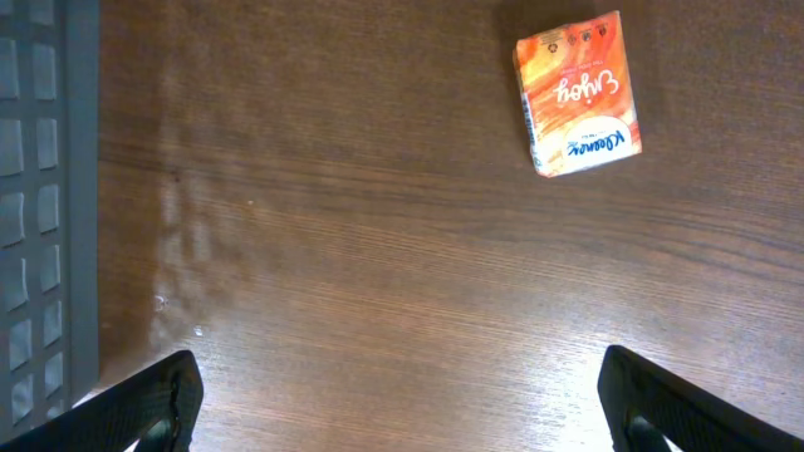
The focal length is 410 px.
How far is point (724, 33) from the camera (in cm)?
22.8
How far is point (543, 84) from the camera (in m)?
0.216
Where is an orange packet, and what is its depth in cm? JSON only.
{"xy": [578, 93], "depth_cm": 21.4}
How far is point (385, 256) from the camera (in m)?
0.275
